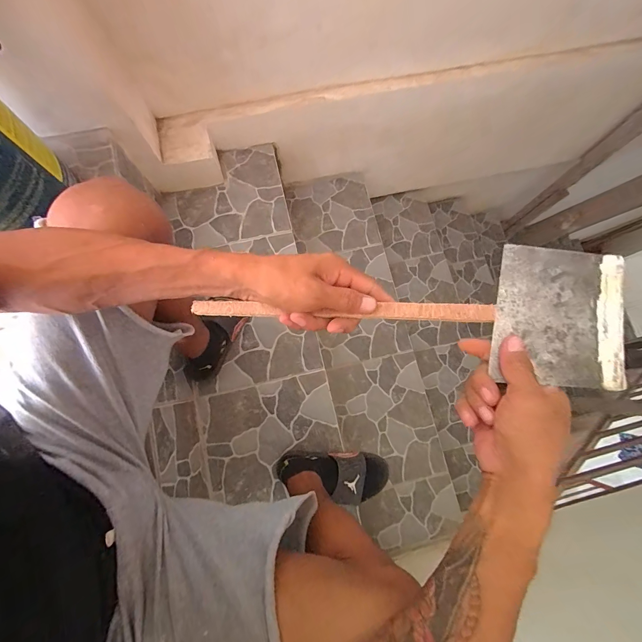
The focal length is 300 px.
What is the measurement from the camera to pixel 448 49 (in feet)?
2.558

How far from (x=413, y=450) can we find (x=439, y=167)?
103.3cm

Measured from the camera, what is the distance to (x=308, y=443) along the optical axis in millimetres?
727

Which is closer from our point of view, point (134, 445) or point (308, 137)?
point (134, 445)

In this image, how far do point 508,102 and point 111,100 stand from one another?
106.6 cm

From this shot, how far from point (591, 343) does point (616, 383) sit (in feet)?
0.114

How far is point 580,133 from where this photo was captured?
1.121 metres

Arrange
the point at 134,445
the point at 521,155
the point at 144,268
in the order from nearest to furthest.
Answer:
the point at 144,268
the point at 134,445
the point at 521,155

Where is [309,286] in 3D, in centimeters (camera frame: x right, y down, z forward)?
(-1.0, -3.0, 26.4)

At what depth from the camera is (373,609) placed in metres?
0.266

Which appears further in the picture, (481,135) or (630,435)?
(630,435)

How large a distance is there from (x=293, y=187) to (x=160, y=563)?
1.029 m

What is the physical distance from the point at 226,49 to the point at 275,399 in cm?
78.5

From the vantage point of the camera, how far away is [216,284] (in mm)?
280

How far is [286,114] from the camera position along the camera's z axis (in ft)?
2.641

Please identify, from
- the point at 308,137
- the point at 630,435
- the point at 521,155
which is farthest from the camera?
the point at 630,435

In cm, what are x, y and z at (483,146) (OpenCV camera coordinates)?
(59.1, -63.8, 109.0)

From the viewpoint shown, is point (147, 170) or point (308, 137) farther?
point (308, 137)

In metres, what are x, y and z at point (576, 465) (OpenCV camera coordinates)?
(1.102, 0.622, 1.290)

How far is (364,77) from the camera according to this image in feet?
2.615

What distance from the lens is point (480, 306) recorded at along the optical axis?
0.289 m

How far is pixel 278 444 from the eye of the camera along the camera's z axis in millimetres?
727

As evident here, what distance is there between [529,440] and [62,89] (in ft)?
2.672
